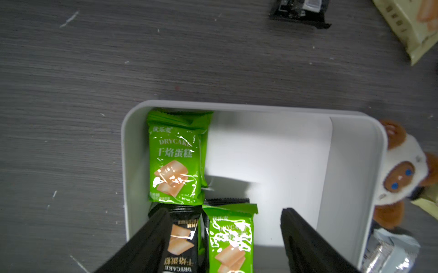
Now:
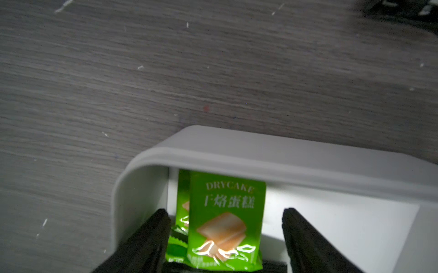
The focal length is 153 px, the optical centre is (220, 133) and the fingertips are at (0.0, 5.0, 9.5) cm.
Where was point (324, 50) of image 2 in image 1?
[251, 42]
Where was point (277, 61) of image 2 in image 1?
[222, 51]
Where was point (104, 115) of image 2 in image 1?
[101, 100]
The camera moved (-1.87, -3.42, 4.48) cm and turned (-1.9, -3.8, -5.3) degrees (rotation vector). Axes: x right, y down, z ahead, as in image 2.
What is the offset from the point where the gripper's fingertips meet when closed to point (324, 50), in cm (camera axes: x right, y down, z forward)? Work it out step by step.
Match in image 1: (251, 42)
Lens distortion: small
Without the rotation = (251, 42) rotated by (1.9, 3.8, 5.3) degrees = (271, 37)
Parallax in x = 271 - 324 = -53 px
Pixels from centre = 271 - 220 = 51 px
Depth = (focal length · move right - pixels from centre · move ahead) / parallax = (153 · (-1.87) - 51 · 4.48) / (-53) = (-286.11 - 228.48) / (-53) = -514.59 / (-53) = 9.7 cm
Right of the camera ≈ 6.6 cm
Down from the camera ≈ -4.9 cm
Offset = (right, down, depth) - fingertips = (6.6, -4.9, 9.7) - (0.0, 5.0, 9.5) = (6.6, -9.9, 0.2) cm
Between the fingers? no
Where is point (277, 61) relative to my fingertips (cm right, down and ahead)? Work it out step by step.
Match in image 1: (222, 51)
Lens distortion: small
Without the rotation = (222, 51) rotated by (1.9, 3.8, 5.3) degrees = (240, 45)
Parallax in x = 240 - 277 = -37 px
Pixels from centre = 240 - 220 = 20 px
Depth = (focal length · move right - pixels from centre · move ahead) / parallax = (153 · (-1.87) - 20 · 4.48) / (-37) = (-286.11 - 89.6) / (-37) = -375.71 / (-37) = 10.2 cm
Right of the camera ≈ 3.8 cm
Down from the camera ≈ -4.5 cm
Offset = (right, down, depth) - fingertips = (3.8, -4.5, 10.2) - (0.0, 5.0, 9.5) = (3.8, -9.5, 0.7) cm
Between the fingers? no
